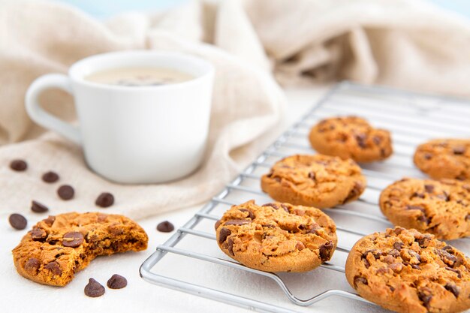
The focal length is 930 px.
For a 0.04m opening, is the cup of coffee at pixel <134, 112> narrow enough? Yes or no?

no

What's the z-distance of the cup of coffee at pixel <134, 112> from the camera?

~0.523m

Which is nearest the camera out of the coffee cup handle at pixel <45, 115> and the bitten cookie at pixel <73, 244>?

the bitten cookie

Find the bigger object: the cup of coffee at pixel <134, 112> or the bitten cookie at pixel <73, 244>.

the cup of coffee

Is the coffee cup handle at pixel <45, 115> more than 0.07m in width? Yes or no?

no

How long is the coffee cup handle at pixel <45, 115> in reality?

~0.046m

